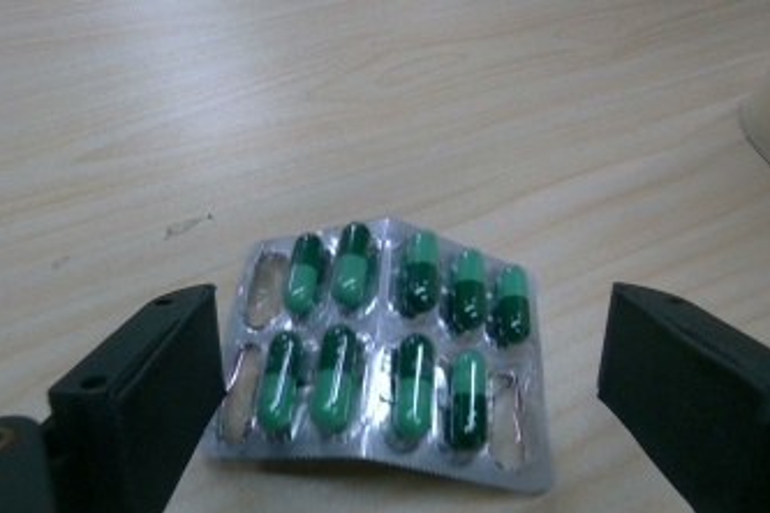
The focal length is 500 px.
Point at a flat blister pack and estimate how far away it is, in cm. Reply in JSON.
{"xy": [387, 347], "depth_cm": 10.4}
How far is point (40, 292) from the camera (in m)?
0.128
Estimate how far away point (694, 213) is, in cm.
14.9
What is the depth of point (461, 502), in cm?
10.6
